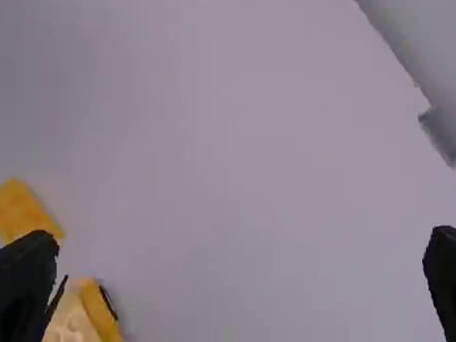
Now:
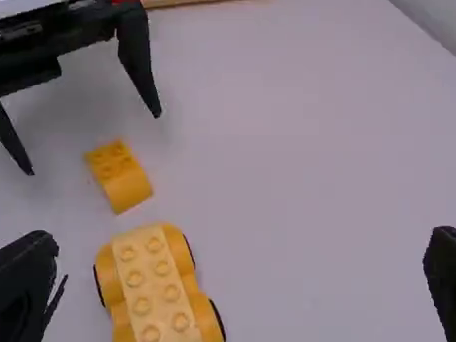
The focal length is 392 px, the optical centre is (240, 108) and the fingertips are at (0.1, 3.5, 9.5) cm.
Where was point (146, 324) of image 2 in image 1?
out of view
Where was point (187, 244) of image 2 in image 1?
[104, 297]
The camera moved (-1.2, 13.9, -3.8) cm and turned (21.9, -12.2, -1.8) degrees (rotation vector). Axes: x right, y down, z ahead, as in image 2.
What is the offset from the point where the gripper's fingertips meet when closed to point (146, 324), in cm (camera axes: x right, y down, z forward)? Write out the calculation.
Same point in image 1: out of view, so can't triangulate
Estimated depth ≈ 20.3 cm
Right of the camera ≈ -4.9 cm
Down from the camera ≈ 11.4 cm
From the fingertips = (right, down, depth) - fingertips = (-4.9, 11.4, 20.3) - (0.1, 3.5, 9.5) = (-5.0, 7.9, 10.8) cm
Between the fingers? no
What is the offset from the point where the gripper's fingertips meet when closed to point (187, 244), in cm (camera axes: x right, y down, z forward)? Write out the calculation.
Same point in image 1: (104, 297)
Lens distortion: small
With the camera's turn undone = (104, 297) rotated by (-21.9, 12.2, 1.8) degrees = (156, 510)
Disparity in y = 510 - 244 = 266 px
Pixels from centre = 510 - 108 = 402 px
Depth = (focal length · move down - pixels from centre · move ahead) / disparity = (392 · 13.9 - 402 · (-3.8)) / 266 = (5448.8 - (-1527.6)) / 266 = 6976.4 / 266 = 26.2 cm
Right of the camera = (x - centre x) · depth / focal length = (187 - 240) · 26.2 / 392 = -3.5 cm
Down from the camera = (y - centre y) · depth / focal length = (244 - 108) · 26.2 / 392 = 9.1 cm
From the fingertips = (right, down, depth) - fingertips = (-3.5, 9.1, 26.2) - (0.1, 3.5, 9.5) = (-3.6, 5.6, 16.7) cm
Between the fingers? no
